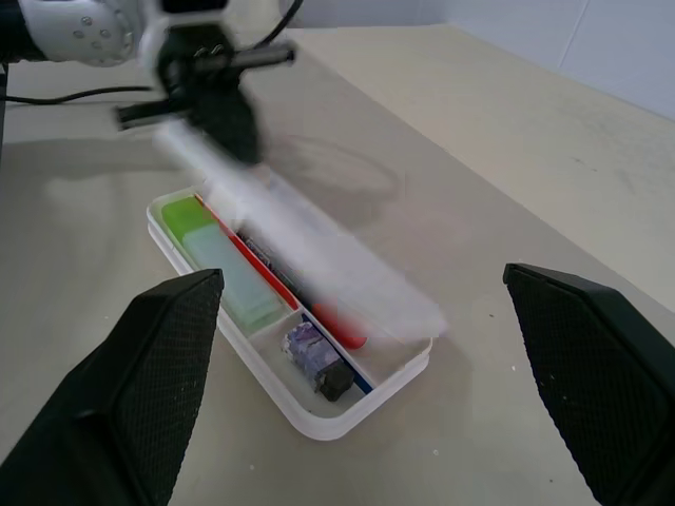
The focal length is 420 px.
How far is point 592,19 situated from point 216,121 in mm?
692

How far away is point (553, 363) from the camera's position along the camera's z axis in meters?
0.081

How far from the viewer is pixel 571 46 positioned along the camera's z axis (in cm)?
68.7

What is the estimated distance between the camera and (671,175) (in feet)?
1.523

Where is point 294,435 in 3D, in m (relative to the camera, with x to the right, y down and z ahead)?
(-0.017, 0.084, 0.189)

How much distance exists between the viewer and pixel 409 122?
18.45 inches

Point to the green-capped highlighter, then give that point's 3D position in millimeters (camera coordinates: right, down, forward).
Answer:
(216, 244), at (-70, -5, 254)

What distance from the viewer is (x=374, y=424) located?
0.198 metres

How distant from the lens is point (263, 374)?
19.9 centimetres

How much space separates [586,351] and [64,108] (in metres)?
0.458

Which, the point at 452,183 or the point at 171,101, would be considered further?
the point at 452,183

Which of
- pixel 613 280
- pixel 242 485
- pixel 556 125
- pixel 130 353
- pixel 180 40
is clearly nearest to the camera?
pixel 130 353

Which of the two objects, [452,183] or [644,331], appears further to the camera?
[452,183]

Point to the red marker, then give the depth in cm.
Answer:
[340, 325], 23.3 cm

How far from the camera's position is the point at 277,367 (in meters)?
0.212

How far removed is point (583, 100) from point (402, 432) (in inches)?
25.04

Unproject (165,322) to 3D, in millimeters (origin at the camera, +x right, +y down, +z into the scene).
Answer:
(-28, 12, 70)

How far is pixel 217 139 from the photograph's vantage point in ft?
0.803

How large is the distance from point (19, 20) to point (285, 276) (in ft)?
0.816
